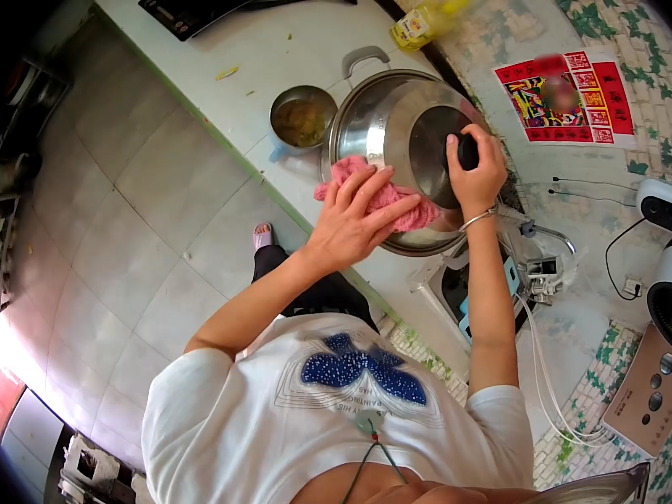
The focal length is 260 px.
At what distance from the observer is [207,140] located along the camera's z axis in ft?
3.570

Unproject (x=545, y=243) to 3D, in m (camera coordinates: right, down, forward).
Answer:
(0.613, -0.037, 0.581)

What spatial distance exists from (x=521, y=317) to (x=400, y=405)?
1.067 meters

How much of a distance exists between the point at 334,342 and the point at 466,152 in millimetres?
294

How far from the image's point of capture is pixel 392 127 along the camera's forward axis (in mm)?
302

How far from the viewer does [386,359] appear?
0.991ft

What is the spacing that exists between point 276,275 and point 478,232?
283mm

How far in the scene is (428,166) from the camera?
51.2cm

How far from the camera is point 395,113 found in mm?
299

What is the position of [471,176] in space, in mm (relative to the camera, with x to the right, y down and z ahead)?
(173, -102, 294)

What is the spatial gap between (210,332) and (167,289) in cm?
118.5

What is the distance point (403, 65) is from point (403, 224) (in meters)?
0.540

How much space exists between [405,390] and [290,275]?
20.0 centimetres

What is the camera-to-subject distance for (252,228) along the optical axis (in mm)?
1247

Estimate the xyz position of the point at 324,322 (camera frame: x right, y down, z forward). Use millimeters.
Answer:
(-20, 116, 417)

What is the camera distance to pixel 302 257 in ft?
1.118

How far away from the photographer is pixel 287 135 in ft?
1.586

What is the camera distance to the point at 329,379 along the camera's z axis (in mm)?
245
